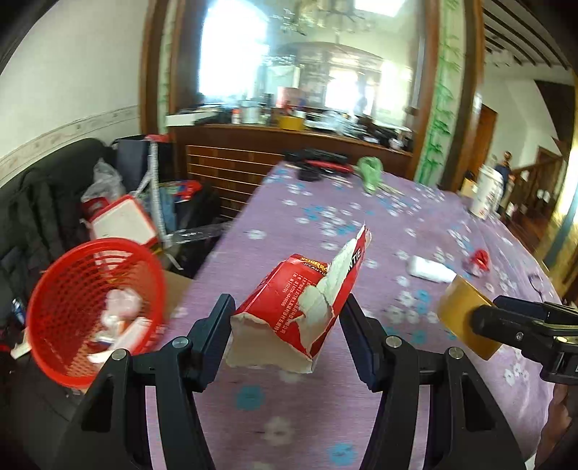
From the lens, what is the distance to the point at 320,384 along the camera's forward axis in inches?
6.74

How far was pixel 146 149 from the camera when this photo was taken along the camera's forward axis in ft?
2.695

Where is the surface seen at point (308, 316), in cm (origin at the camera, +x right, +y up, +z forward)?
(0.8, -3.0, 8.5)

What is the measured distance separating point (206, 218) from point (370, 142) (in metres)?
0.805

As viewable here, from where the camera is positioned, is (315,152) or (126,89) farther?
(126,89)

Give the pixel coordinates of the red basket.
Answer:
[90,307]

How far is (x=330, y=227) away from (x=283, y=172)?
0.274 metres

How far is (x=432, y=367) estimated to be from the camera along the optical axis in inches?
2.39

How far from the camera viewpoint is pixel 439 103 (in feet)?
2.432

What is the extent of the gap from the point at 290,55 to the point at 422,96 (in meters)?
0.640

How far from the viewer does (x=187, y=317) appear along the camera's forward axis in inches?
8.34

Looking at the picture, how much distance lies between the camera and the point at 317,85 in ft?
2.829

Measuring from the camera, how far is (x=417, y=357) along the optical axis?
0.209 feet

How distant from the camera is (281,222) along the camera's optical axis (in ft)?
1.270

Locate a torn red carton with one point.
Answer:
(296,307)

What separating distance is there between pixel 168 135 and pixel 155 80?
427 millimetres

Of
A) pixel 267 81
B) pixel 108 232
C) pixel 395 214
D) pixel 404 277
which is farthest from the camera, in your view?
pixel 267 81

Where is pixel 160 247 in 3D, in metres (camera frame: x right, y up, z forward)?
(-0.433, -0.023, 0.668)

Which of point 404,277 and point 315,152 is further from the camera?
point 315,152
